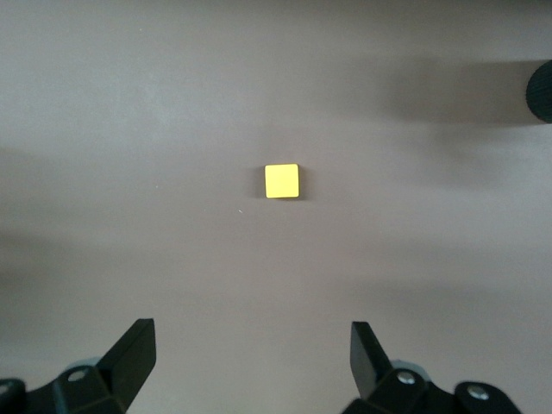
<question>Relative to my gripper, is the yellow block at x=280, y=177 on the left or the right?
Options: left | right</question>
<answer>right</answer>
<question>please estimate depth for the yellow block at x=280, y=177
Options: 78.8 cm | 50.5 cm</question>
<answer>50.5 cm</answer>
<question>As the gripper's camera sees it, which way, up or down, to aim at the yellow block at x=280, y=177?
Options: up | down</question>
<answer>up</answer>
